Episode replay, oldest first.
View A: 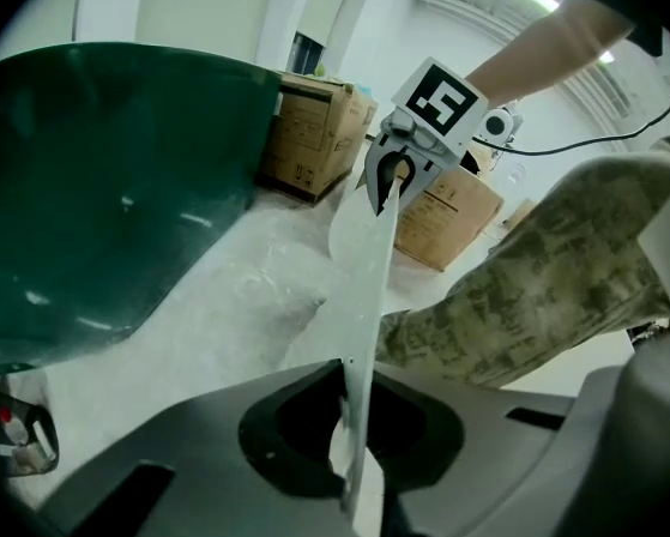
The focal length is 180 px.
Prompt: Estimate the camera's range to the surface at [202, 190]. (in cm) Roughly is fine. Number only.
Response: 39

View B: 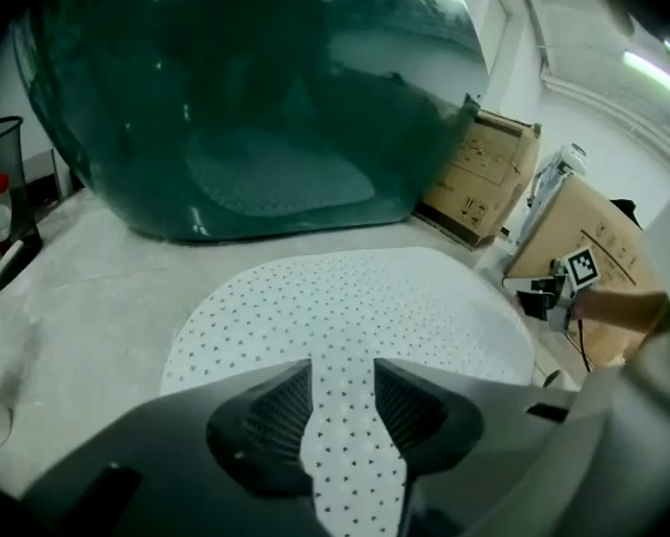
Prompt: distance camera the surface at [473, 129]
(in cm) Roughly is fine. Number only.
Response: 51

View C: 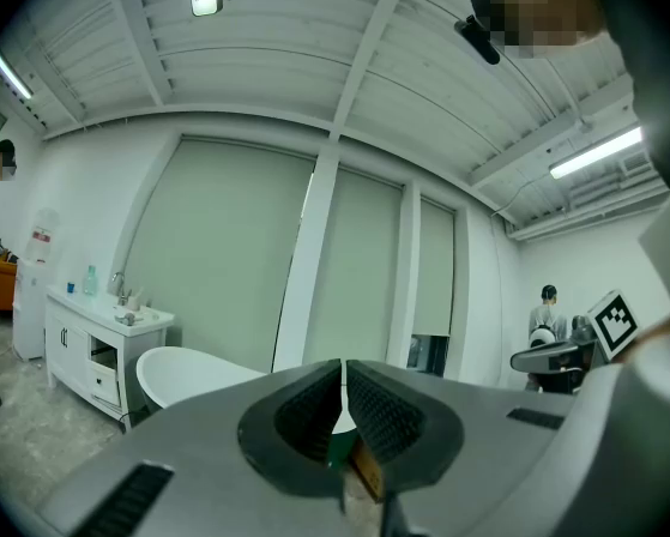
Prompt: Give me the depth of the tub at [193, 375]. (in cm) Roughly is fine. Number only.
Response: 87

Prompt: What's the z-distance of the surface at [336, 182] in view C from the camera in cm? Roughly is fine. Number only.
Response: 174

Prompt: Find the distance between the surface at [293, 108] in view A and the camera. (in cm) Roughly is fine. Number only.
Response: 58

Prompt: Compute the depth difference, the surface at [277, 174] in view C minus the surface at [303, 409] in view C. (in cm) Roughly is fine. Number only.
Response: 154

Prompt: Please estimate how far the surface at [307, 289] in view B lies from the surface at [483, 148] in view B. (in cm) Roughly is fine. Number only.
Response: 83

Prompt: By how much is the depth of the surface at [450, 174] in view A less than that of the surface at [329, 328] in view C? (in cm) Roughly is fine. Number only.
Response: 96

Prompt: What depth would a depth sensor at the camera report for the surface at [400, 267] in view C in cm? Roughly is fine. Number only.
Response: 173

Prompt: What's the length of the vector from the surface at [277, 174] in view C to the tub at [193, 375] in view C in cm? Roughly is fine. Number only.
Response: 177

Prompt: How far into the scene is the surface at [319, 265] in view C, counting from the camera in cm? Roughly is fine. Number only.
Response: 158

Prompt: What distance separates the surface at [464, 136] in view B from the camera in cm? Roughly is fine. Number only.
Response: 42

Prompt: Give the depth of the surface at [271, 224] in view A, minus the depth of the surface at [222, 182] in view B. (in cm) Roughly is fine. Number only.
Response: 54

